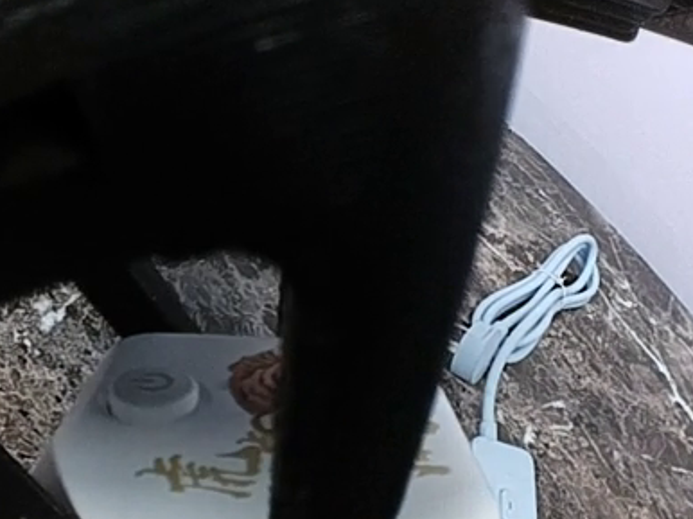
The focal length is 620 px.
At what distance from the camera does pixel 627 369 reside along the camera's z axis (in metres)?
0.47

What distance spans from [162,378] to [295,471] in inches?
1.72

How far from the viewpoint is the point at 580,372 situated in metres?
0.43

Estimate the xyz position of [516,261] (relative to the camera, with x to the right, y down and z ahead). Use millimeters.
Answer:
(135, 1, 478)

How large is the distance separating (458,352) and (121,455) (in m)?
0.31

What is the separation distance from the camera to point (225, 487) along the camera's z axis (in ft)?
0.20

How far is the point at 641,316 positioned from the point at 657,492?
0.18m

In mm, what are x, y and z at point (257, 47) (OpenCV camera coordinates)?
(-4, -11, 30)

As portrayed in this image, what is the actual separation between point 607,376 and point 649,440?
0.06 metres

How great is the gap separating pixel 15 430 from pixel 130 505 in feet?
0.70

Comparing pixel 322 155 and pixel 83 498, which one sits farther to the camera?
pixel 83 498

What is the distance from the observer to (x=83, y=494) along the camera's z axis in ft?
0.19

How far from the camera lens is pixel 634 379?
1.519 feet

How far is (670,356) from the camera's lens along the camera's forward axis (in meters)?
0.52

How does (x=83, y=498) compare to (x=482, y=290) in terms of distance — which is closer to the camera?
(x=83, y=498)

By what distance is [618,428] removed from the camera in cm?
41.7

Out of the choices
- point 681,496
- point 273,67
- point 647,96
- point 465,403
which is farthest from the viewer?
point 647,96

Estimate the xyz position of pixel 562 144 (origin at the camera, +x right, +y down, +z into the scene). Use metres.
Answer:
(0.236, -0.124, 0.634)

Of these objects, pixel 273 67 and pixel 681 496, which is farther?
pixel 681 496

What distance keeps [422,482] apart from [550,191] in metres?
0.56

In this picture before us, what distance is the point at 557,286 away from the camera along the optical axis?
1.443 feet

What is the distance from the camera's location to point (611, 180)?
2.029 feet

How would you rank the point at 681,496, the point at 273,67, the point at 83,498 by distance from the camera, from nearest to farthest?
the point at 273,67
the point at 83,498
the point at 681,496
